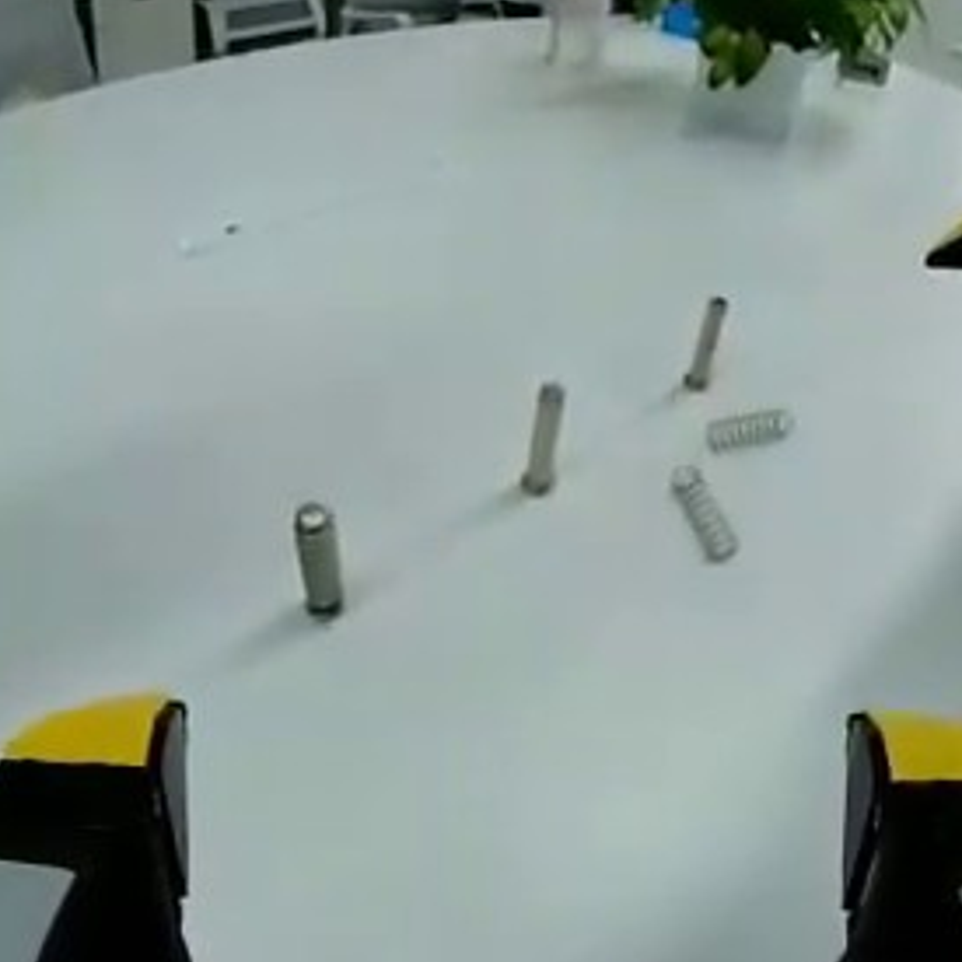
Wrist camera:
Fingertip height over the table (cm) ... 14.2
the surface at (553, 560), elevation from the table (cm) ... 0.0
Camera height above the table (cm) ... 25.8
